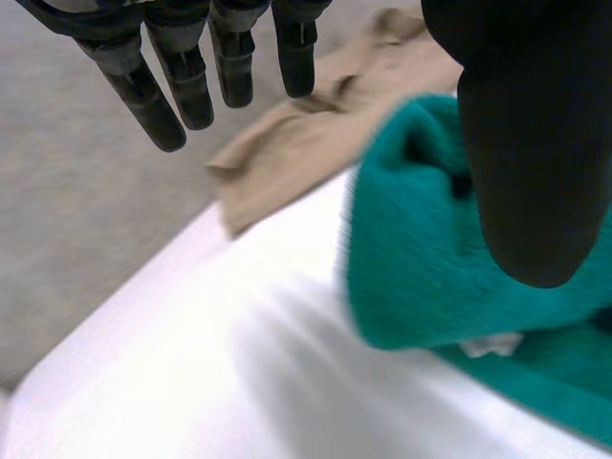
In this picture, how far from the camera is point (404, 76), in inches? The depth is 19.7 inches.
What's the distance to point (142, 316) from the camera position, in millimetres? The depth is 478 millimetres.
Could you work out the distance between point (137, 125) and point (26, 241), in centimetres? It's about 22.2 centimetres.
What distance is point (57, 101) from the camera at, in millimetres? It's about 495 millimetres away.
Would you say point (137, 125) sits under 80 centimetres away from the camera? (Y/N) Y.
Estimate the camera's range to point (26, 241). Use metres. Around 0.513 metres.
